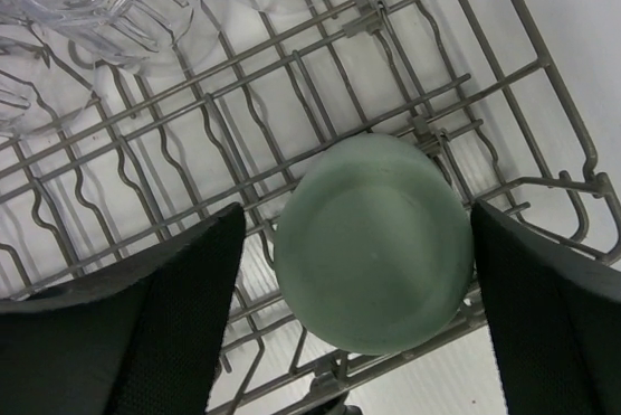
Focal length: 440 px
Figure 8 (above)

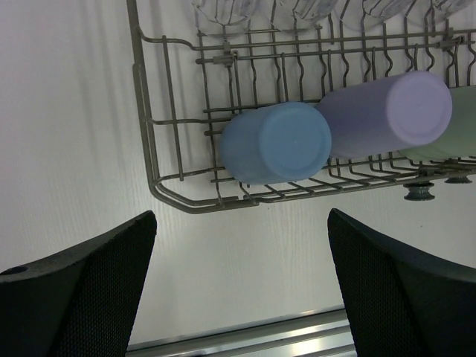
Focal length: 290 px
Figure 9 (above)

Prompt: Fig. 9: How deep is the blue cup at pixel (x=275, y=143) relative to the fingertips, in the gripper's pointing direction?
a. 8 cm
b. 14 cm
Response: a

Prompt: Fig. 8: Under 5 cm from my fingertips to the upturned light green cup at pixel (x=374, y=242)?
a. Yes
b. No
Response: a

